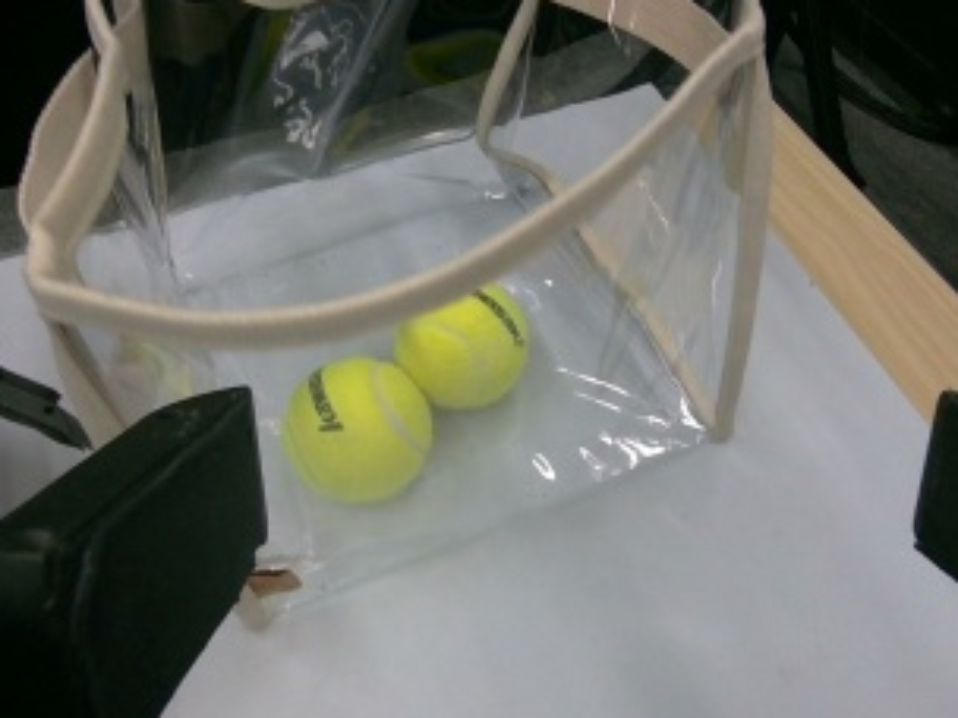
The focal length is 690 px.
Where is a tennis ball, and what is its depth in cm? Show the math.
Location: (357, 410)
Opposite edges: (307, 379), (407, 479)
Size in the image = sqrt((407 - 307)**2 + (479 - 379)**2) = 141 px
Actual size ~ 6.3 cm
Distance from the camera = focal length * actual size / size in the image = 690 * 6.3 / 141 = 30.8 cm
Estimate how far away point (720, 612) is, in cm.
31.3
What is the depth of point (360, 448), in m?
0.290
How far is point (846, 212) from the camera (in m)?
0.474
